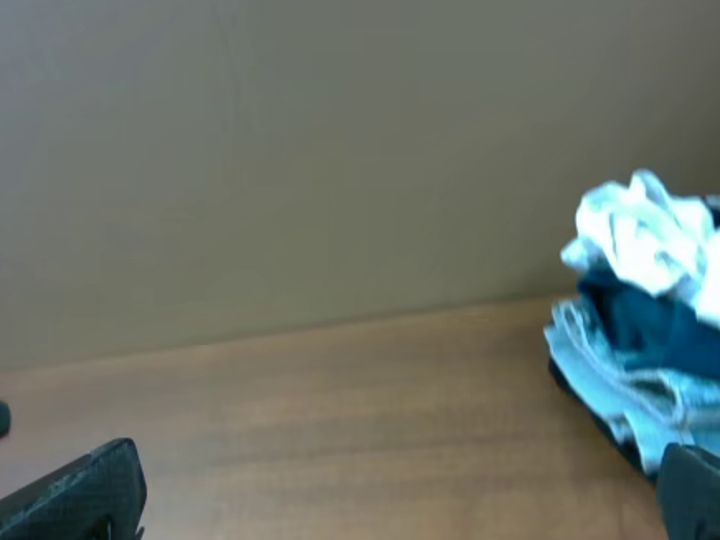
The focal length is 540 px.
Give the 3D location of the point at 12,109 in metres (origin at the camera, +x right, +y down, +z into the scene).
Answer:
(-0.386, -0.179, 0.635)

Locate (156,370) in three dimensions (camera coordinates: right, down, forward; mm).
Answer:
(-259, 129, 713)

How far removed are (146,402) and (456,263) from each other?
39.9 cm

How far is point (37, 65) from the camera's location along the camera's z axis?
1.986 ft

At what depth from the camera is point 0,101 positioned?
63.2 centimetres

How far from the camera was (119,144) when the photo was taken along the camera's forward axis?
63.2cm

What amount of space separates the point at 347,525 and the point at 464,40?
0.45 meters

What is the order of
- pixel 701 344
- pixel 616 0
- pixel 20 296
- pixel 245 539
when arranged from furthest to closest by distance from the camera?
pixel 20 296, pixel 616 0, pixel 245 539, pixel 701 344

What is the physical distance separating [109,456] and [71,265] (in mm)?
713

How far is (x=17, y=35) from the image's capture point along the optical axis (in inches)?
23.38

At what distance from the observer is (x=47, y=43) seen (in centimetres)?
59.3

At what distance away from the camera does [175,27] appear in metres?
0.56

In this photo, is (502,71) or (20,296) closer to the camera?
(502,71)

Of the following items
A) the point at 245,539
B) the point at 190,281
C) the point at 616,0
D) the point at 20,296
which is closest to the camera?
the point at 245,539

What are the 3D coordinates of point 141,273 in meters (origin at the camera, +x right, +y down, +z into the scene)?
(-0.276, 0.004, 0.711)

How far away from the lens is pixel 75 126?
0.63m

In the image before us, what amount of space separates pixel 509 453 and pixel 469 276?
258 millimetres

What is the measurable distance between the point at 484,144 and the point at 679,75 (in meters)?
0.20

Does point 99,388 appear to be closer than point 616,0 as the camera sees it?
No

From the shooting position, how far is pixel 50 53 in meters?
0.60

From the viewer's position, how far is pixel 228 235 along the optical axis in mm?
664

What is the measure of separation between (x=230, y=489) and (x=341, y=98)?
392mm

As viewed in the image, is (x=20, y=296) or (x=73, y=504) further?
(x=20, y=296)
